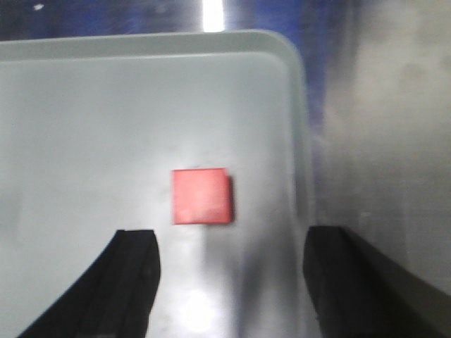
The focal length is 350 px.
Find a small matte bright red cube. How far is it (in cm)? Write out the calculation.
Position in the image: (201, 190)
Opposite edges: (172, 196), (229, 195)
Size in pixels = sqrt((229 - 172)^2 + (196 - 195)^2) = 57 px
Physical size ≈ 3.5 cm
Distance from the camera = focal length * physical size / size in pixels = 350 * 3.5 / 57 = 21.5 cm
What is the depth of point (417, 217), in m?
0.235
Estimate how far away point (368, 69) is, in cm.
25.2
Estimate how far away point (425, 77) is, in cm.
24.8
